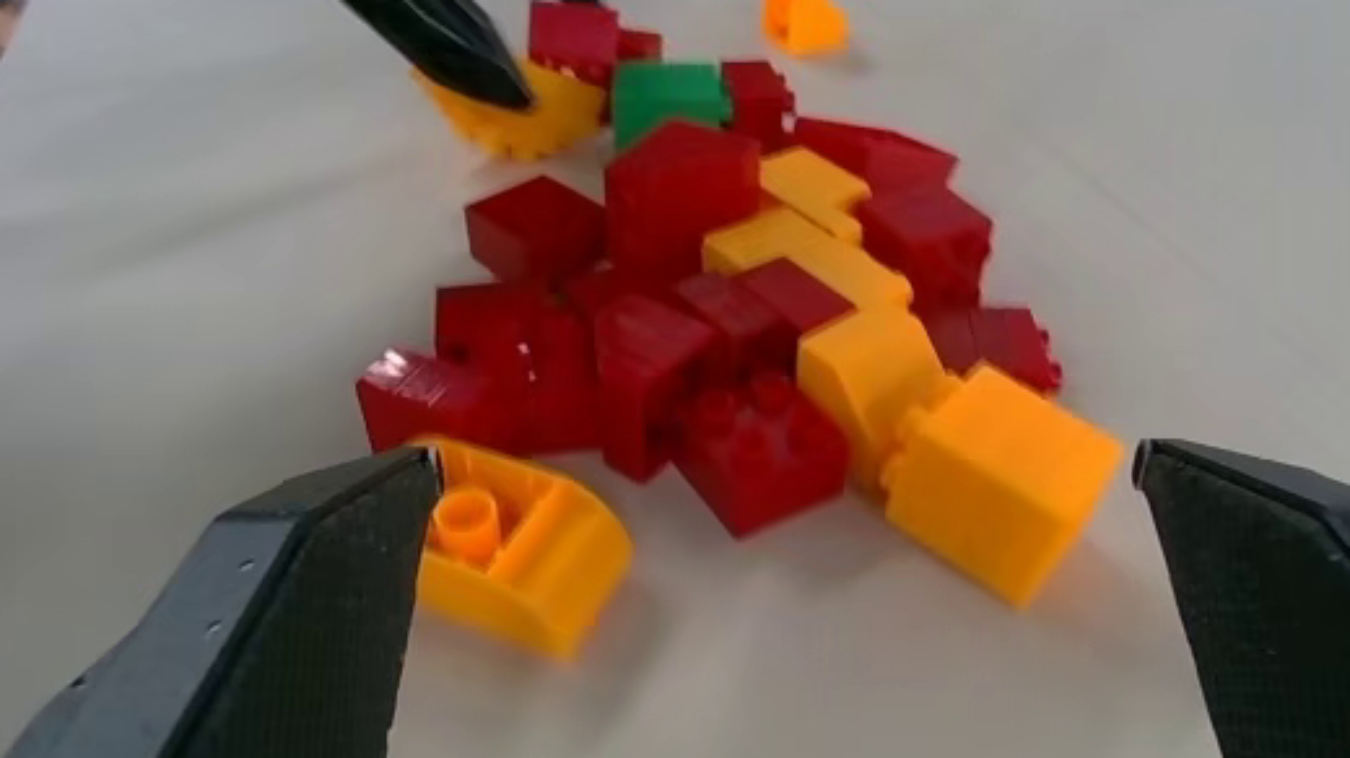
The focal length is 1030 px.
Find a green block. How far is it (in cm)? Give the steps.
Position in the image: (652, 94)
Endpoints: (615, 109), (723, 82)
Apparent size = sqrt((723 - 615)^2 + (109 - 82)^2) = 111 px
Actual size: about 3.9 cm
Distance = focal length * actual size / apparent size = 1030 * 3.9 / 111 = 36.2 cm
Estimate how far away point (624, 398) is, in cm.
23.4
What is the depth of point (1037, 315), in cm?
31.2
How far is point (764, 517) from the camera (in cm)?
23.6
